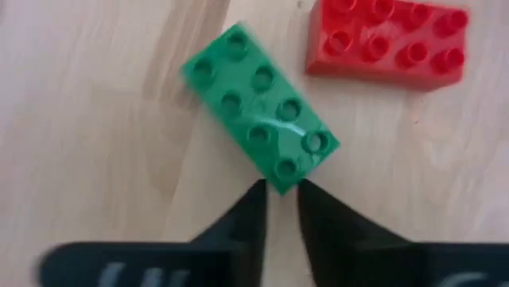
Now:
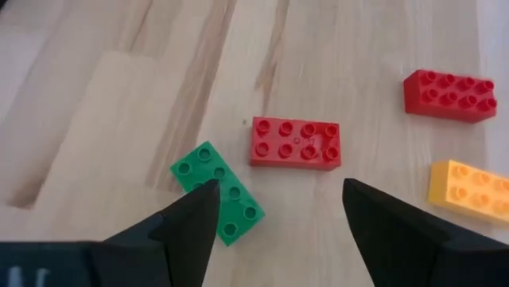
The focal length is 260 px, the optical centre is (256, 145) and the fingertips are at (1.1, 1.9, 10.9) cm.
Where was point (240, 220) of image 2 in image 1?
[300, 154]
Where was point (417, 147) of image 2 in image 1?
out of view
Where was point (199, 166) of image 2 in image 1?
[227, 65]
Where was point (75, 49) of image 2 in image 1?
out of view
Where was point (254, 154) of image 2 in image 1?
[321, 51]
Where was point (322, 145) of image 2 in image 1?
[436, 44]
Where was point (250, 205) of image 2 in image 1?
[318, 129]
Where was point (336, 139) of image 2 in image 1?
[461, 36]
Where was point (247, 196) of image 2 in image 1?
[313, 115]
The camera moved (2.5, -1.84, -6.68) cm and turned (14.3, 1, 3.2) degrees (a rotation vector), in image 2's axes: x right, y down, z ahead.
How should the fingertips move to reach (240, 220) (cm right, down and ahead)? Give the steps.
Same point in image 1: (300, 154)
Lens distortion: small
Corrected for the turn = (300, 154) rotated by (-14.3, -1, -3.2) degrees = (299, 218)
Disparity in x = 299 - 240 = 59 px
Pixels from centre = 299 - 256 = 43 px
Depth = (focal length * move right - pixels from centre * move ahead) / disparity = (260 * 2.5 - 43 * (-6.68)) / 59 = (650 - (-287.24)) / 59 = 937.24 / 59 = 15.9 cm
Right of the camera = (x - centre x) * depth / focal length = (240 - 256) * 15.9 / 260 = -1.0 cm
Down from the camera = (y - centre y) * depth / focal length = (220 - 145) * 15.9 / 260 = 4.6 cm
From the fingertips = (right, down, depth) - fingertips = (-1.0, 4.6, 15.9) - (1.1, 1.9, 10.9) = (-2.1, 2.7, 5.0) cm
Between the fingers? no
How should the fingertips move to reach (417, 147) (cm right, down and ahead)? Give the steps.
Same point in image 1: out of view, so can't triangulate
Estimated depth ~ 20.8 cm
Right of the camera ~ 13.1 cm
Down from the camera ~ 0.2 cm
From the fingertips = (right, down, depth) - fingertips = (13.1, 0.2, 20.8) - (1.1, 1.9, 10.9) = (12.0, -1.7, 9.9) cm
Between the fingers? no
